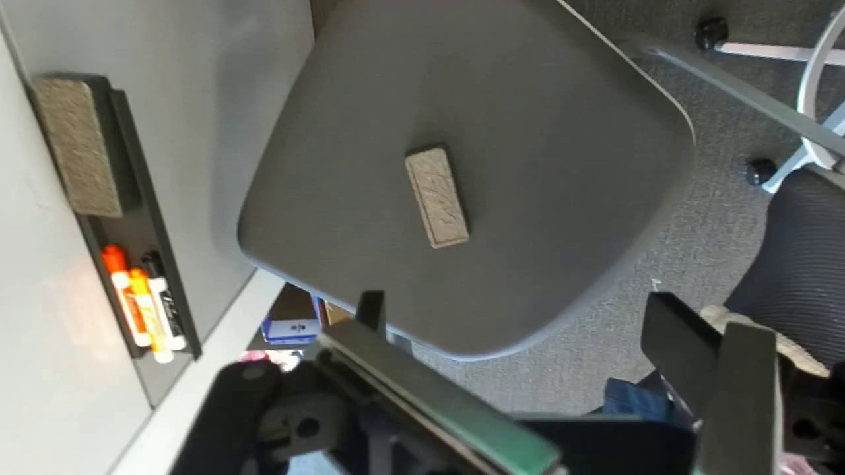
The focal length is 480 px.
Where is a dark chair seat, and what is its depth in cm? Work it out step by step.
Pixel: (528, 132)
Edge pixels: (296, 80), (644, 246)
Apparent span = sqrt((644 - 296)^2 + (246 - 80)^2) = 386 px
True span ≈ 46.7 cm
Distance from the camera = focal length * true span / apparent span = 480 * 46.7 / 386 = 58.1 cm
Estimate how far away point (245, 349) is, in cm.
91.0
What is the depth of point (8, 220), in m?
0.408
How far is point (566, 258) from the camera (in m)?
0.616
